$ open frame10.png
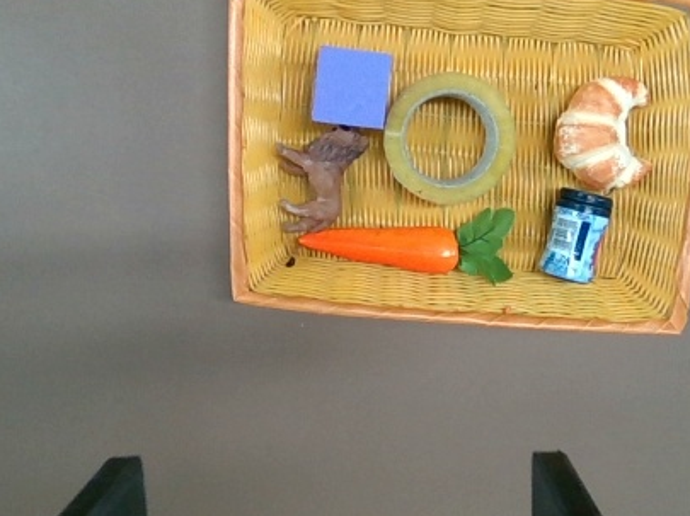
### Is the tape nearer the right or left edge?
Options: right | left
right

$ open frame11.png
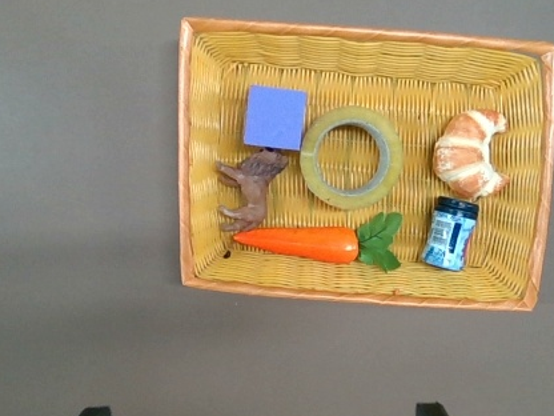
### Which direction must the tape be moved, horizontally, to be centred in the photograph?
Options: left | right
left

